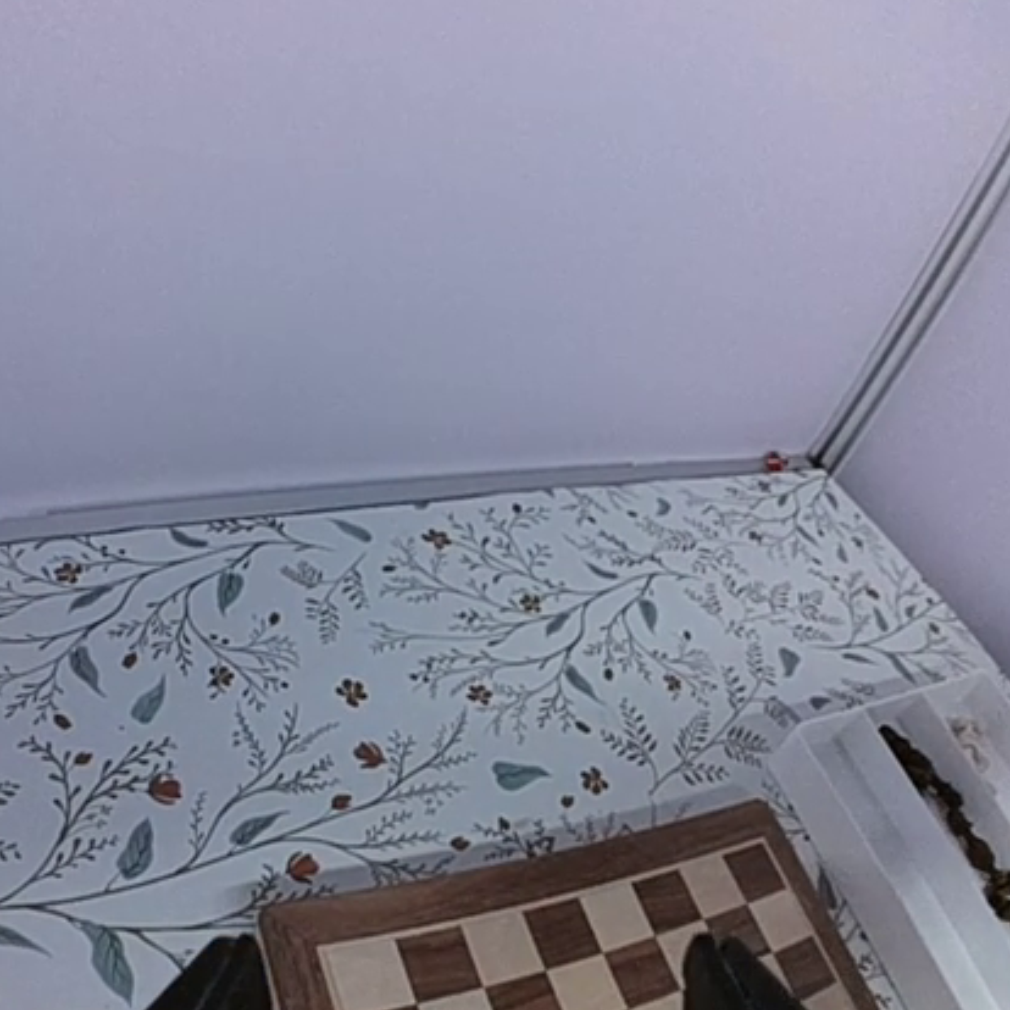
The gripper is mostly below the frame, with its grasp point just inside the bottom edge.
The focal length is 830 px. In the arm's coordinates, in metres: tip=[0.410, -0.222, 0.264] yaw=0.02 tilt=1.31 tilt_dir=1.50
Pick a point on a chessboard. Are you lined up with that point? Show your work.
Chessboard: at (489, 1008)
Where the gripper would land if lowered vertically: below the picture
Gap right in the picture ≈ 0.084 m
Gap up in the picture ≈ 0.073 m
Picture right, in the arm's axes = (cos(yaw), sin(yaw)) = (cos(0.02), sin(0.02)) = (1.000, 0.020)
Picture up, in the arm's axes = (-sin(yaw), cos(yaw)) = (-0.020, 1.000)
Move = gap right × picture right + gap up × picture up = 0.084 × (1.000, 0.020) + 0.073 × (-0.020, 1.000) = (0.083, 0.075) m
Goal = tip + move = (0.410, -0.222) + (0.083, 0.075) = (0.493, -0.147) m
Length of the move = √(0.083² + 0.075²) = 0.112 m
Lined up (within 0.02 m)? 0.112 ≥ 0.02, so no
